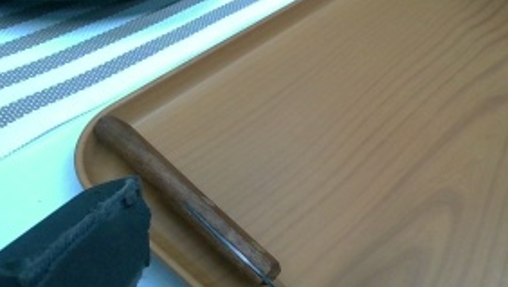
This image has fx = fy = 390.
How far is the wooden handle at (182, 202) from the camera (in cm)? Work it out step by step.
True size: about 1.2 cm
Edges: (175, 211), (196, 188)
Size in pixels = sqrt((196 - 175)^2 + (211 - 188)^2) = 31 px
Depth = focal length * true size / size in pixels = 390 * 1.2 / 31 = 15.1 cm
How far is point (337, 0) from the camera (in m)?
0.275
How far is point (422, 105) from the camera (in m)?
0.221
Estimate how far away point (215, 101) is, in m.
0.198
